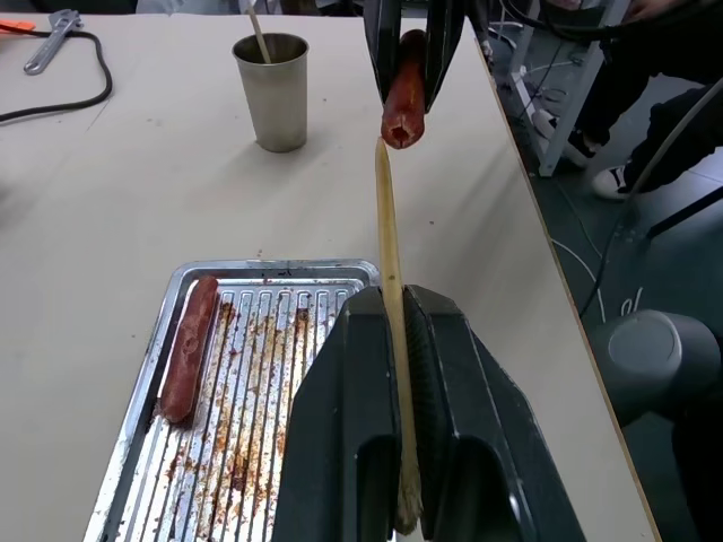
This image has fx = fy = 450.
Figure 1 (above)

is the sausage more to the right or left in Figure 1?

Left.

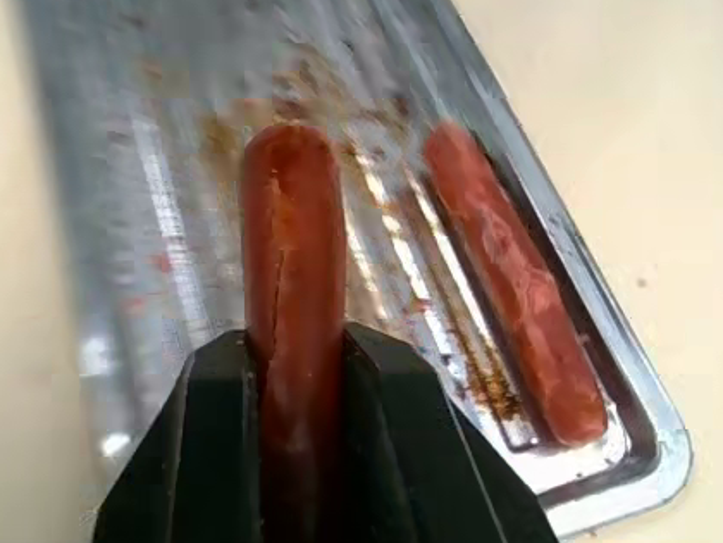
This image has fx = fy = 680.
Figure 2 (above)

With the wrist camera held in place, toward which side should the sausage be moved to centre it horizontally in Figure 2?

Left.

